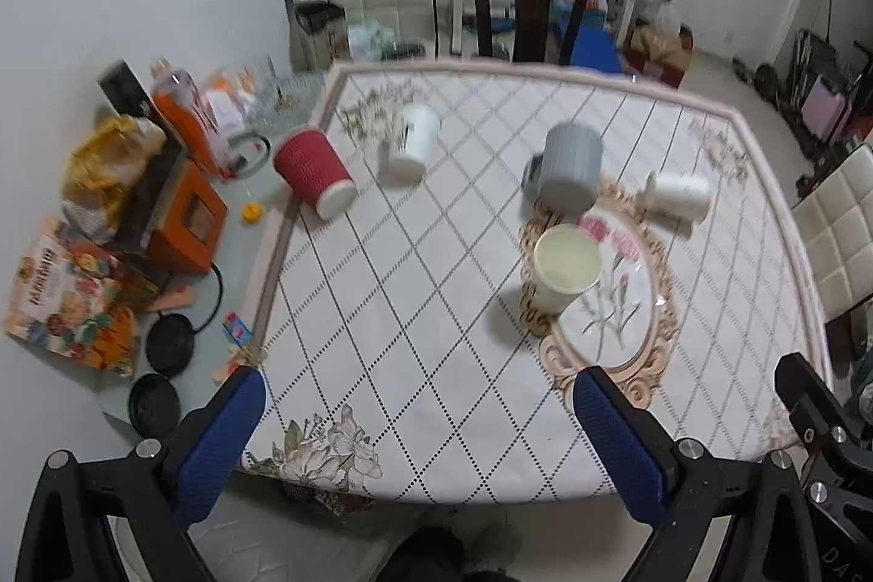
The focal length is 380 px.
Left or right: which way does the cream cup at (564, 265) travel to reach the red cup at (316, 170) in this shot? Left
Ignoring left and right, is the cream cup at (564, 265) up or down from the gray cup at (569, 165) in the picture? Down
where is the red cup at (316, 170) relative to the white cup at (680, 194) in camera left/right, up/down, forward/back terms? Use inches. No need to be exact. Left by 19 inches; up by 1 inch; forward by 1 inch
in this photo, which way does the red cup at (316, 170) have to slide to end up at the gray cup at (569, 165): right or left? Right
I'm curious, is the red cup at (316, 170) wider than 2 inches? Yes
